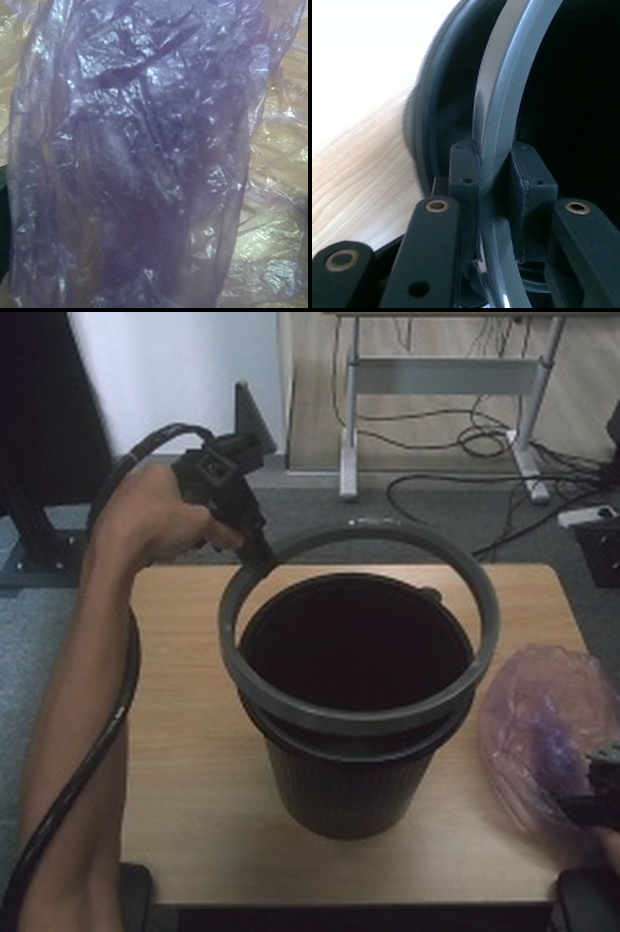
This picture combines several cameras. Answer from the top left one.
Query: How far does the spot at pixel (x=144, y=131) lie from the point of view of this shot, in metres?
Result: 0.065 metres
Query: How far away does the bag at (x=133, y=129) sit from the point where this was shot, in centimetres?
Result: 6.4 centimetres
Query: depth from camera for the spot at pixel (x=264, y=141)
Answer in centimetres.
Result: 10.3 centimetres
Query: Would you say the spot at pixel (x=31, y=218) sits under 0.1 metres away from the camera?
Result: Yes
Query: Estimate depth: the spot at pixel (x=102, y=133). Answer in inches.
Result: 2.5 inches
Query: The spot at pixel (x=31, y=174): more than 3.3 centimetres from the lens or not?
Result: Yes
